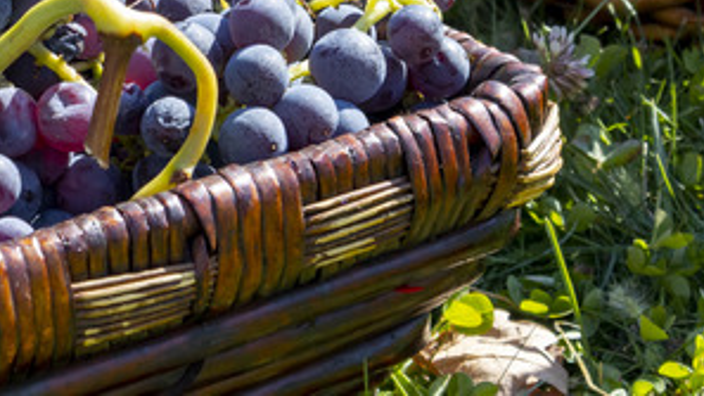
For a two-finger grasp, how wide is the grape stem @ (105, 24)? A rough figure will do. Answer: Somewhere near 0.05 meters.
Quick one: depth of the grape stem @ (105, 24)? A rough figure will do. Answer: Maybe 0.55 meters.
